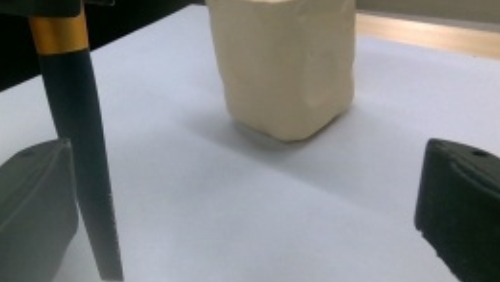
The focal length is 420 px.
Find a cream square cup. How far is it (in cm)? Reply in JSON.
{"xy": [286, 35], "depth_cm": 25.0}
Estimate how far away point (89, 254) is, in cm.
25.2
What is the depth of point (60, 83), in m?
0.135
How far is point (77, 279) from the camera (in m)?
0.238
